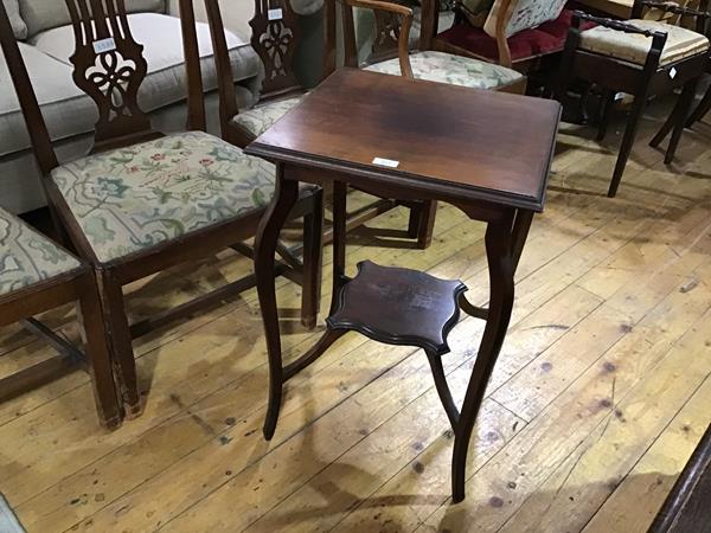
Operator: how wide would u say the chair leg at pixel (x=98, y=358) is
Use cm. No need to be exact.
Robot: 5 cm or so.
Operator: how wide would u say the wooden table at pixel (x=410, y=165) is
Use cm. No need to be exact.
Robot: 47 cm or so.
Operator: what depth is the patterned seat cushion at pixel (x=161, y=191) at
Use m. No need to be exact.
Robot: 2.18 m or so.
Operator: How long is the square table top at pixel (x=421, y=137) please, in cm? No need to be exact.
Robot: It comes to about 50 cm.
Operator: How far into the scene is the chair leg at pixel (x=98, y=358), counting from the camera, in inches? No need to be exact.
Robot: The depth is 83 in.
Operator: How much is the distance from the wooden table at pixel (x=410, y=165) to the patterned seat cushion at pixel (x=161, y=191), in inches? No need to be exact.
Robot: About 26 in.
